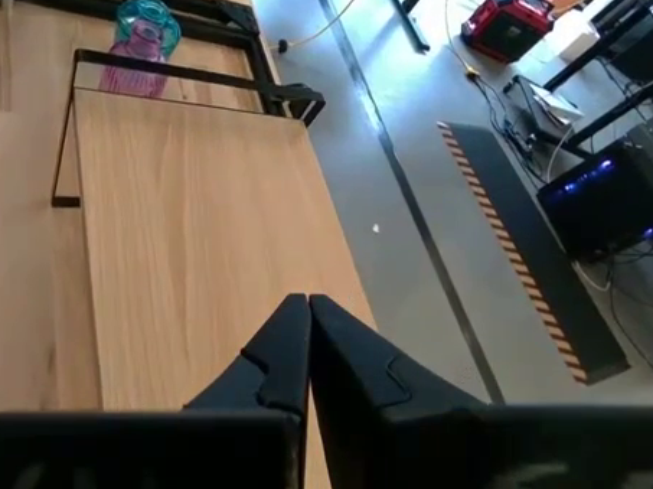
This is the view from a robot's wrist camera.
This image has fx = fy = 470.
Seen from the wrist camera, should the robot steer its gripper left or right to retreat from the pink vase?
Answer: right
Which way should the gripper move sideways to bump into the pink vase, left or right, from the camera's view?
Answer: left
